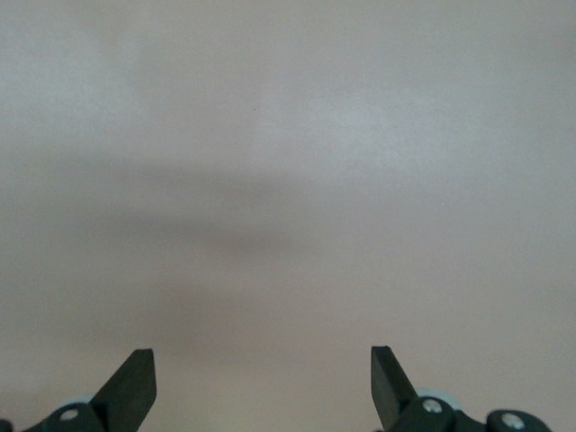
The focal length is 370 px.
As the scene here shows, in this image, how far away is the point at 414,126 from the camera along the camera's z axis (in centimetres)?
56.6

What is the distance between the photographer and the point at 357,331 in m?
0.631

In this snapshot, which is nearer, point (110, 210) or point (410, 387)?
point (410, 387)

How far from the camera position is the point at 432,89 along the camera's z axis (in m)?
0.555

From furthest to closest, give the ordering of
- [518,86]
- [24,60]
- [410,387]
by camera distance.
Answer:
1. [24,60]
2. [518,86]
3. [410,387]

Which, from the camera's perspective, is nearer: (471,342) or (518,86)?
(518,86)

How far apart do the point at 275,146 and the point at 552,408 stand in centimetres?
65.8

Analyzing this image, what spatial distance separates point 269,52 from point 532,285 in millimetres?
565

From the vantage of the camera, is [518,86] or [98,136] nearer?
[518,86]

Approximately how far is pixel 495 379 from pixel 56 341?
0.797 m

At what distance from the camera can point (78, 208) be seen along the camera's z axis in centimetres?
63.2

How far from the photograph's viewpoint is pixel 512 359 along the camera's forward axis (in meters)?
0.619

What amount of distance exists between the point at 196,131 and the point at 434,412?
56.1cm

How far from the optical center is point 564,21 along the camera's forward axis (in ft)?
1.724

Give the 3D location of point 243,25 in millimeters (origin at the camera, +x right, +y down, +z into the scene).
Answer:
(-67, -292, 559)

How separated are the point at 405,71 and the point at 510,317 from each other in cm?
43.9

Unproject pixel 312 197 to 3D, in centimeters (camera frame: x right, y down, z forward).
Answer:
(3.9, -3.0, 59.8)

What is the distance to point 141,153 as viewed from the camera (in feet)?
1.989

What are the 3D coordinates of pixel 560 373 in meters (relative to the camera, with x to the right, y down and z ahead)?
(0.465, 0.270, 0.617)

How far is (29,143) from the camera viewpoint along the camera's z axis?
0.617 m

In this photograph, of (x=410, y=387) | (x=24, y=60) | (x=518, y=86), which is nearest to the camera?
(x=410, y=387)

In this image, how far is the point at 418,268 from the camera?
0.604 m

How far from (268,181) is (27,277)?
47.7cm
